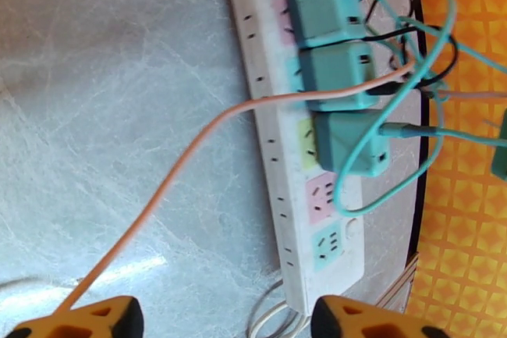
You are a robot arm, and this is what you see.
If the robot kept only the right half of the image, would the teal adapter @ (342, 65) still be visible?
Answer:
yes
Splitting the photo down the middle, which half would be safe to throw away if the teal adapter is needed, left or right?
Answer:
left
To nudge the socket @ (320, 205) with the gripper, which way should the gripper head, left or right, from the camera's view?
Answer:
right
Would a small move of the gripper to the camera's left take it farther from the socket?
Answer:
yes
